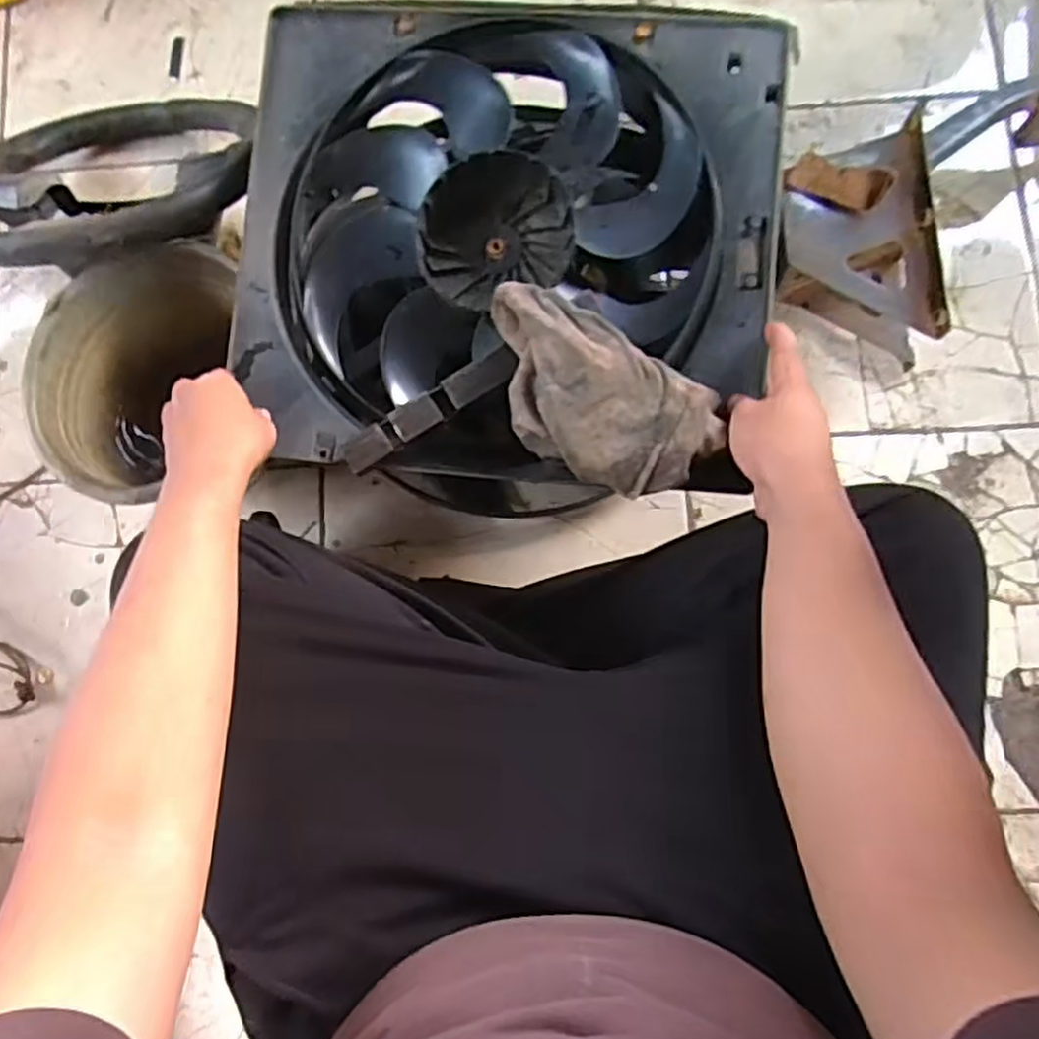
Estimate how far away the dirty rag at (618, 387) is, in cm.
58.1
